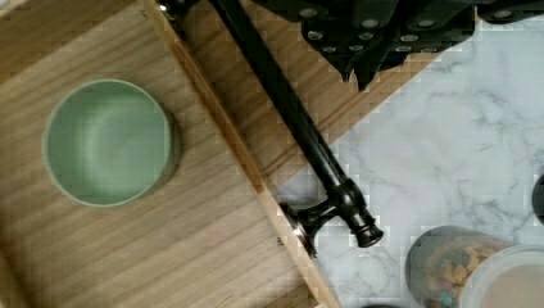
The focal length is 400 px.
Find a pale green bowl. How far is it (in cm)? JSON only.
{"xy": [109, 140], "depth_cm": 39.2}
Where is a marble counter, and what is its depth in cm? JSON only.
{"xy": [462, 148], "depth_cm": 41.8}
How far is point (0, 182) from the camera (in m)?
0.397
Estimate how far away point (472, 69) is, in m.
0.419
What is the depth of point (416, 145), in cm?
42.1
